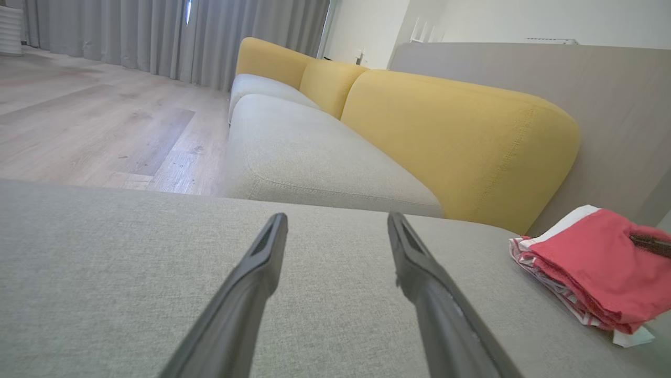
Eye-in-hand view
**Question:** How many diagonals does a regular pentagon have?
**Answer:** Five diagonals

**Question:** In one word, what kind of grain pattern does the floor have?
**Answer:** Wood

**Question:** the red garment located at (x=592, y=268) or the sofa located at (x=309, y=158) nearer to camera
**Answer:** Looks like the red garment.

**Question:** what's the real distance the spot at (x=321, y=302) to the spot at (x=295, y=172)
Give it in inches.
**Answer:** About 14.9 in, straight-line.

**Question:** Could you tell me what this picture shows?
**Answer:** A gripper's two fingers reach over a grey surface beside a grey and yellow sofa, with a folded red and white cloth off to the right.

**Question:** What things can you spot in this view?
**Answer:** There is a sofa, a folded cloth, curtains, a floor and the gripper's two fingers.

**Question:** Where along the depth axis is the spot at (x=468, y=277), counting from the camera, in inches?
**Answer:** About 12.2 in from the camera.

**Question:** Compute the norm of the vector from the sofa located at (x=309, y=158) to the red garment located at (x=592, y=268). Give it in inches.
**Answer:** Looks like 20.9 in.

